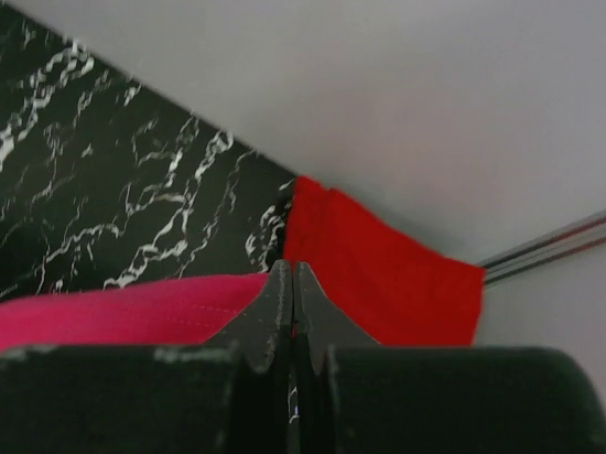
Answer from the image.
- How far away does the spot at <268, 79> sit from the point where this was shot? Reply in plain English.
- The spot at <268, 79> sits about 0.499m away.
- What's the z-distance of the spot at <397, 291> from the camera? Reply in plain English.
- 0.506m, roughly.
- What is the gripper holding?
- Nothing is visibly held between its fingers.
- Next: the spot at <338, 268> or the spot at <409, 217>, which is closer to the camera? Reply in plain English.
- That would be the spot at <338, 268>.
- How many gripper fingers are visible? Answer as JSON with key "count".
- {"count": 2}
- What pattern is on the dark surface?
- White marble-like veins
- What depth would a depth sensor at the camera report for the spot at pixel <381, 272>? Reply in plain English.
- Maybe 0.512m.
